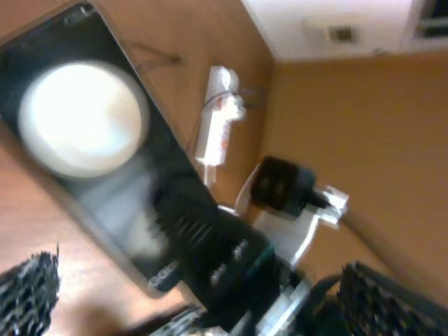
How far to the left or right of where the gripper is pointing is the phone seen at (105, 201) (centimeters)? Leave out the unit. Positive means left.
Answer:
+5.3
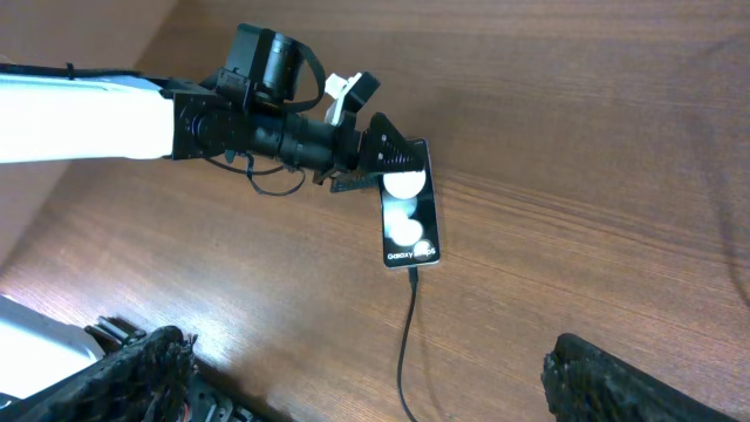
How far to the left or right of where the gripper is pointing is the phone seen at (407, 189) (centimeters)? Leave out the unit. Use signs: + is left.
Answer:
-4.2
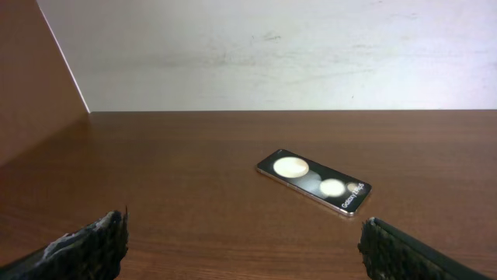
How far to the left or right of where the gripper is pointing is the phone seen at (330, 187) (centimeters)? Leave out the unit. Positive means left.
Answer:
-11.8
